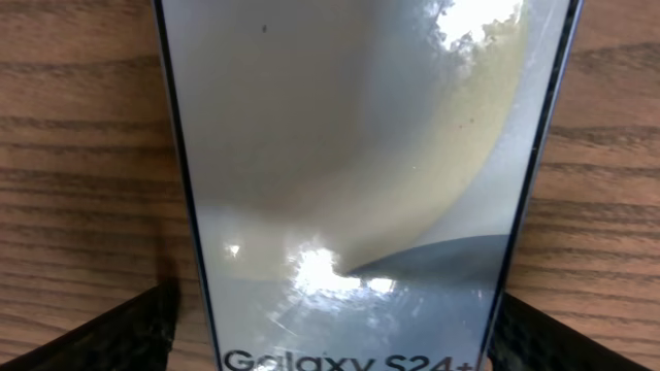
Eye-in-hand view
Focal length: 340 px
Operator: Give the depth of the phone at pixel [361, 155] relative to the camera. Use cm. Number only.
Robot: 7.2
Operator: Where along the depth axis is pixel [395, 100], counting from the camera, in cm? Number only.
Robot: 6.7
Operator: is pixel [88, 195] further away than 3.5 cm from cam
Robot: Yes
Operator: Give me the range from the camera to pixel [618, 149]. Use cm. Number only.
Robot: 7.7
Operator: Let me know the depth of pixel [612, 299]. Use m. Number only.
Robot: 0.094
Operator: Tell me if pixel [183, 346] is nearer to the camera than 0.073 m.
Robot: No
